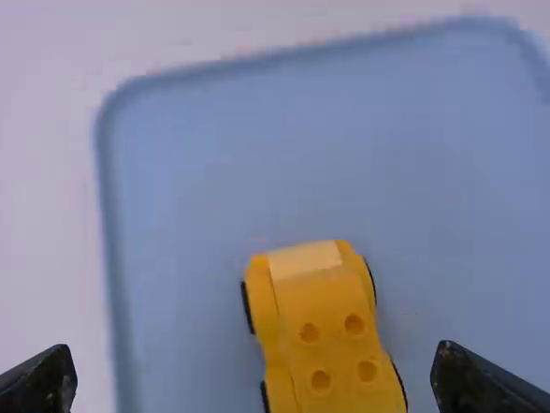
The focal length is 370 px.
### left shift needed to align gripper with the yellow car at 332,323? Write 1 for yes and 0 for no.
0

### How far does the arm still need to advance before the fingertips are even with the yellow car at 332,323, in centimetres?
3.4 centimetres.

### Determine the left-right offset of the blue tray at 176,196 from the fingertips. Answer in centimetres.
4.4 centimetres to the left.

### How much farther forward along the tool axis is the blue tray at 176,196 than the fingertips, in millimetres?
126 millimetres.

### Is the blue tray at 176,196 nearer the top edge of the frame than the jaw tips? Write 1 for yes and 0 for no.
1.

